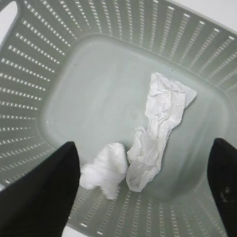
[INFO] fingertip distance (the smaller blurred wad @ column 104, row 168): 114 mm
